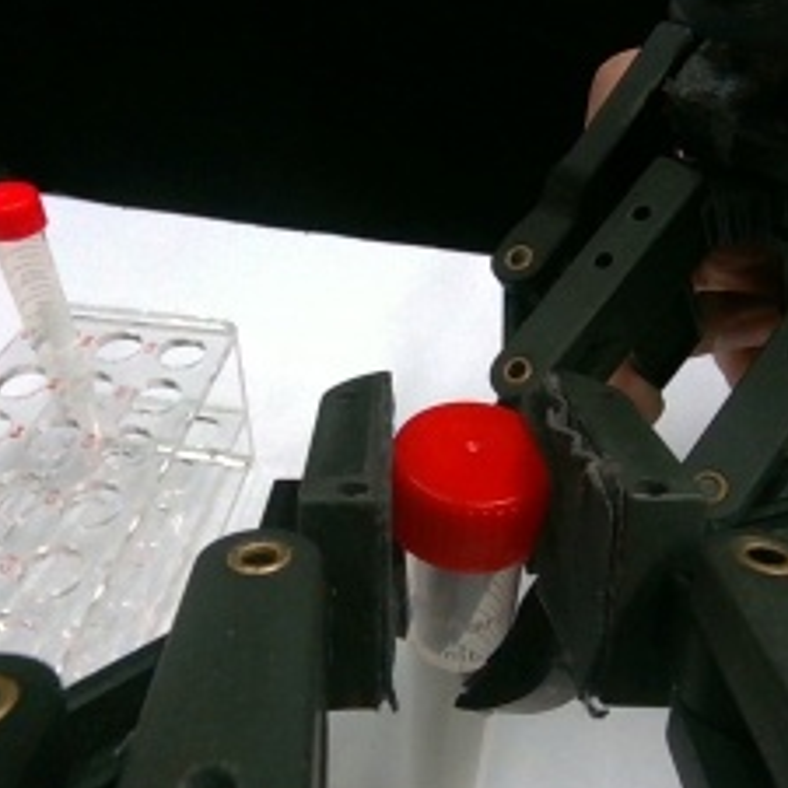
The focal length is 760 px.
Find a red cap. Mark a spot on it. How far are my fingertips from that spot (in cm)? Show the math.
Where the fingertips would meet: pixel (460, 464), depth ~ 11.4 cm
Red cap: pixel (5, 208), depth ~ 23.1 cm
Forward = object depth - fingertip depth = 23.1 - 11.4 = 11.7 cm
Right of the fingertips ~ -12.9 cm
Down from the fingertips ~ -7.0 cm
Distance = sqrt(forward**2 + right**2 + down**2) = sqrt(11.7**2 + (-12.9)**2 + (-7.0)**2) = 18.8 cm
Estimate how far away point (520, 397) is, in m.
0.130
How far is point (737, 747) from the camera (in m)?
0.067
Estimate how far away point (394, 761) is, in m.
0.234
